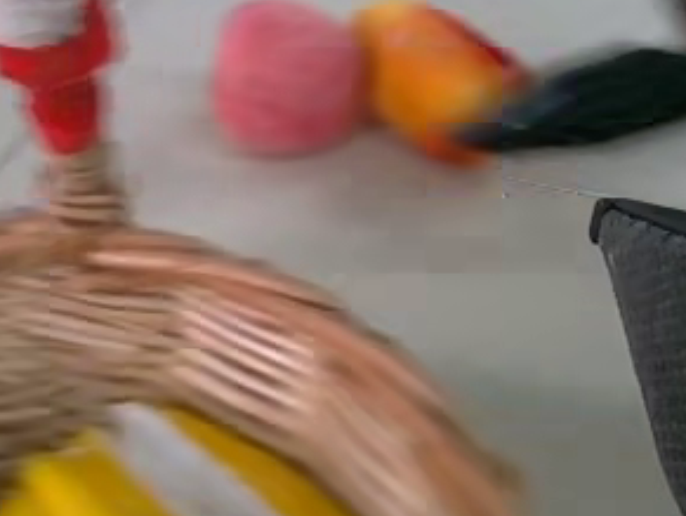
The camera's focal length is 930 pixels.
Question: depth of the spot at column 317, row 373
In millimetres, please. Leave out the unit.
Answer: 190

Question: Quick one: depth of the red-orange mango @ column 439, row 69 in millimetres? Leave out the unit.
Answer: 348

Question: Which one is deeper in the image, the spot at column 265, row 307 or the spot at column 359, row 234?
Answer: spot at column 359, row 234

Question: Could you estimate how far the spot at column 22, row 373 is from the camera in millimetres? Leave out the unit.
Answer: 219

